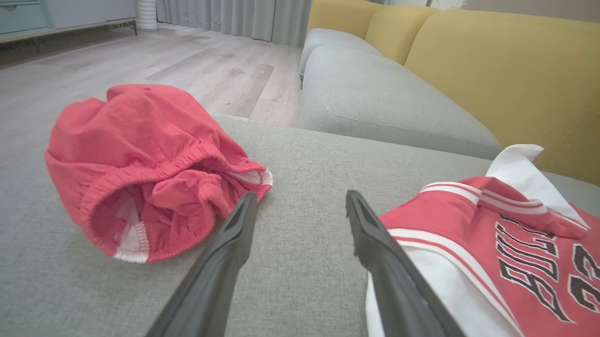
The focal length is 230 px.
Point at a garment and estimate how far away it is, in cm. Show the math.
Location: (151, 170)
Opposite edges: (104, 101), (202, 239)
Apparent size = √((202 − 104)² + (239 − 101)²) = 169 px
Physical size ≈ 12.8 cm
Distance = focal length × physical size / apparent size = 230 × 12.8 / 169 = 17.4 cm
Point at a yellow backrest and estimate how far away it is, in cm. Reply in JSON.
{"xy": [511, 63], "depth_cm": 69.3}
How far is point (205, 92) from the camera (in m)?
1.397
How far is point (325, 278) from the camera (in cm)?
17.6
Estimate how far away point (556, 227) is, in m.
0.245
